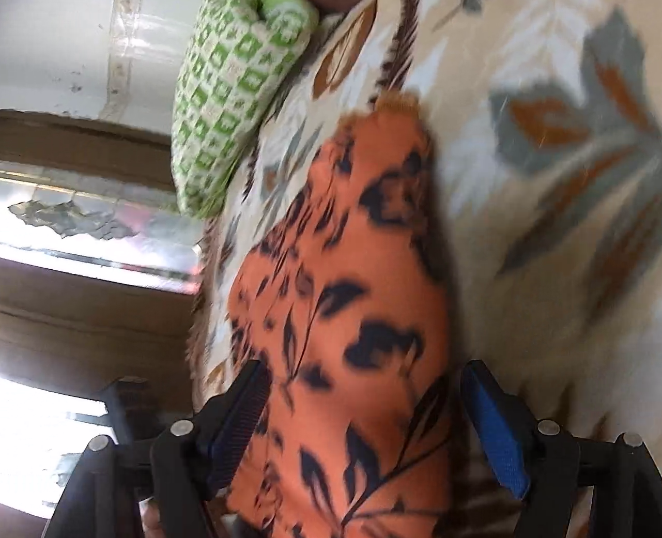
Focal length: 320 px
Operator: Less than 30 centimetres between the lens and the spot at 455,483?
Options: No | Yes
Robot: Yes
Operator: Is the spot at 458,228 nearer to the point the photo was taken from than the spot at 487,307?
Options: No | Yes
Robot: No
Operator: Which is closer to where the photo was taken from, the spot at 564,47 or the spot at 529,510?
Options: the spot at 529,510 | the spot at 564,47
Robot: the spot at 529,510
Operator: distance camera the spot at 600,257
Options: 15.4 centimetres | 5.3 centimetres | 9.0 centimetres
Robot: 9.0 centimetres
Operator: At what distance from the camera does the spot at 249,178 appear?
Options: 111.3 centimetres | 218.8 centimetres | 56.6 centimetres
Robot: 56.6 centimetres
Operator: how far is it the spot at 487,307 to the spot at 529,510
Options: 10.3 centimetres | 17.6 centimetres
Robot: 10.3 centimetres
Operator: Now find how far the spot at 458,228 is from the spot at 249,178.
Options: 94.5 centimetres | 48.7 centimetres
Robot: 48.7 centimetres
